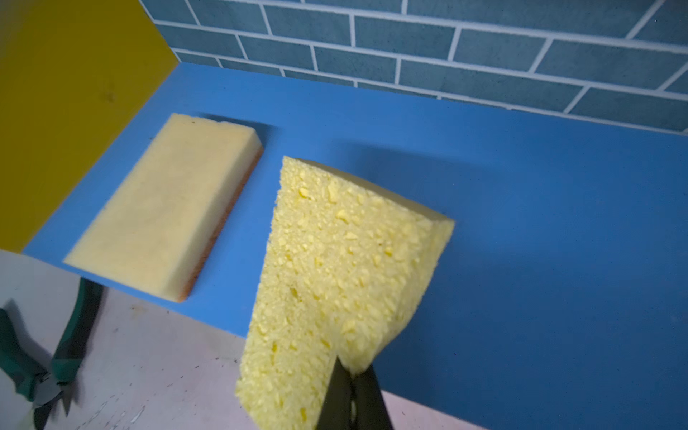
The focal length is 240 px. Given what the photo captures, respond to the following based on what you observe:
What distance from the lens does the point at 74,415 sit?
10.06 inches

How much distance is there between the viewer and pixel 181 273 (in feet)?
0.46

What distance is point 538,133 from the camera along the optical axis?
0.590ft

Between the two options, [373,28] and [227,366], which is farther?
[373,28]

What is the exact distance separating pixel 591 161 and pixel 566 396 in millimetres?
144

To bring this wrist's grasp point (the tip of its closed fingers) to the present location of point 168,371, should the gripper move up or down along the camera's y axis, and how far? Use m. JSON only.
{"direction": "down", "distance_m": 0.101}

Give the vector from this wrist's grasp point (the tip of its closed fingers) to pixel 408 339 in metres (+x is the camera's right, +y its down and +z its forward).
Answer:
(0.033, 0.008, 0.037)

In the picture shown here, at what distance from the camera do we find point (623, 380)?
11.9 centimetres

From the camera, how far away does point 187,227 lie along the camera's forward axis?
0.475 feet

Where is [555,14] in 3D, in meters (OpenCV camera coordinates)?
(0.198, -0.190, 0.234)

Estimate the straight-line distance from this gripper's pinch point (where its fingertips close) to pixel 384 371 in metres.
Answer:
0.04

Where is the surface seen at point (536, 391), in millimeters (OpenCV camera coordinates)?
(92, 77, 119)

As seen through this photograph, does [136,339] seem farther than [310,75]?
No

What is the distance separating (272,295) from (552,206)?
177mm

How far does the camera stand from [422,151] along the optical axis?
0.18 m

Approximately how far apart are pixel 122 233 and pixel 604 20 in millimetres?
424

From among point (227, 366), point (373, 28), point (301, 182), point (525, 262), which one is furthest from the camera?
point (373, 28)

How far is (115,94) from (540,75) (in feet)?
1.40

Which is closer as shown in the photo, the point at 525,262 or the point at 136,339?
the point at 525,262

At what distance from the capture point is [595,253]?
14.3cm

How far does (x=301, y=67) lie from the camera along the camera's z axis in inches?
14.72

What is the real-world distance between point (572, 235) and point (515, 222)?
0.108ft

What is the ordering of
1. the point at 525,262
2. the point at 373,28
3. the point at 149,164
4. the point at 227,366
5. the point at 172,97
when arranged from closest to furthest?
the point at 525,262 < the point at 149,164 < the point at 172,97 < the point at 227,366 < the point at 373,28

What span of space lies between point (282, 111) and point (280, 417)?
199 millimetres

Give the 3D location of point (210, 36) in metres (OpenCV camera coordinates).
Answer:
(-0.218, -0.277, 0.380)

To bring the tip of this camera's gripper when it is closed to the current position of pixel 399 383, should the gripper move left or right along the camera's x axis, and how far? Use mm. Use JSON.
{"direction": "right", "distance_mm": 26}

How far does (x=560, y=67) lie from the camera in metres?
0.27
